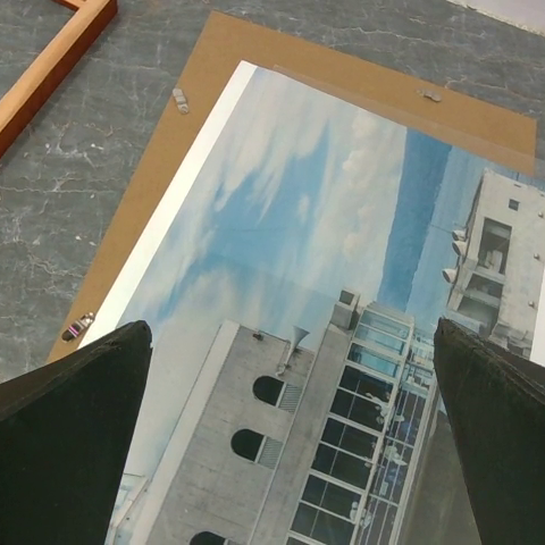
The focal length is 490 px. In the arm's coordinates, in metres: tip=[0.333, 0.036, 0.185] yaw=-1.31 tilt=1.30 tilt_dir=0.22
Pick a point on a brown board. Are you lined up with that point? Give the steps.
Brown board: at (464, 122)
Where the gripper would land if lowered straight down: (246, 412)
Error right in the image ~ 0.178 m
Error up in the image ~ 0.247 m
Image right, in the arm's axes = (cos(yaw), sin(yaw)) = (cos(-1.31), sin(-1.31)) = (0.258, -0.966)
Image up, in the arm's axes = (-sin(yaw), cos(yaw)) = (0.966, 0.258)
Move = error right * image right + error up * image up = 0.178 * (0.258, -0.966) + 0.247 * (0.966, 0.258) = (0.285, -0.108) m
Target = tip + move = (0.333, 0.036) + (0.285, -0.108) = (0.618, -0.072) m
Distance to move = sqrt(0.285**2 + (-0.108)**2) = 0.305 m
Lined up (within 0.02 m)? 0.305 >= 0.02, so no
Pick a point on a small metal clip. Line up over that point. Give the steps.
Small metal clip: at (84, 323)
Where the gripper would land if lowered straight down: (246, 412)
Error right in the image ~ -0.104 m
Error up in the image ~ 0.052 m
Image right, in the arm's axes = (cos(yaw), sin(yaw)) = (cos(-1.31), sin(-1.31)) = (0.258, -0.966)
Image up, in the arm's axes = (-sin(yaw), cos(yaw)) = (0.966, 0.258)
Move = error right * image right + error up * image up = -0.104 * (0.258, -0.966) + 0.052 * (0.966, 0.258) = (0.023, 0.114) m
Target = tip + move = (0.333, 0.036) + (0.023, 0.114) = (0.356, 0.150) m
Distance to move = sqrt(0.023**2 + 0.114**2) = 0.116 m
Lined up before moving (within 0.02 m)? 0.116 >= 0.02, so no
